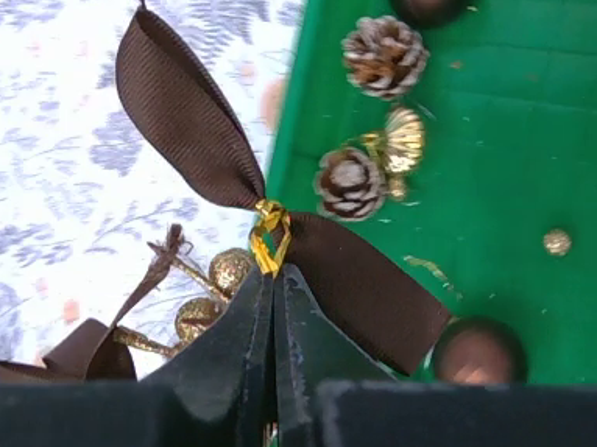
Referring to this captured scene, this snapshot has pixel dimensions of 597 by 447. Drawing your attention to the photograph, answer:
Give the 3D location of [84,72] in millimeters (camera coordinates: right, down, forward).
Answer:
(-170, -121, 477)

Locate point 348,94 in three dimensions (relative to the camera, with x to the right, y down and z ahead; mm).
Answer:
(30, -78, 369)

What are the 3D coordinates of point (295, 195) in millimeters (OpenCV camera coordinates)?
(-2, -16, 346)

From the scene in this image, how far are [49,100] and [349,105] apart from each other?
0.883 feet

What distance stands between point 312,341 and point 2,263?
0.490m

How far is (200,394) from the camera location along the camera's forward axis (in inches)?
2.89

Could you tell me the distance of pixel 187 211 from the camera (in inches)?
16.91

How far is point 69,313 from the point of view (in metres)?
0.477

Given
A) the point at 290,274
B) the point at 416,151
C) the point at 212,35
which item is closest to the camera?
the point at 290,274

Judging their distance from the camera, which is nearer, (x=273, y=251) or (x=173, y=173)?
(x=273, y=251)

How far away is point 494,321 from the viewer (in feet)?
1.025

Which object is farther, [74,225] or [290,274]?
[74,225]

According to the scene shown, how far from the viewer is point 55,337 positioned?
0.483 m

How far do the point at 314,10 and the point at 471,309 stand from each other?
0.605ft

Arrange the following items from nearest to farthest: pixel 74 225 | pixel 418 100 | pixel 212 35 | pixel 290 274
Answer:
pixel 290 274
pixel 418 100
pixel 212 35
pixel 74 225

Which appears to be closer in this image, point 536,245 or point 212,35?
point 536,245

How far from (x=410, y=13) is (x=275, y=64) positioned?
4.28 inches

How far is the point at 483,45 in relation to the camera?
0.342 meters

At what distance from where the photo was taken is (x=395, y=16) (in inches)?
13.89

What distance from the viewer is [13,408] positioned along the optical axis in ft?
0.108

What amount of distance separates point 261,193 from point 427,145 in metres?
0.227

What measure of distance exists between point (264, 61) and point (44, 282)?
25.5 centimetres

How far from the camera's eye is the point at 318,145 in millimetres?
354
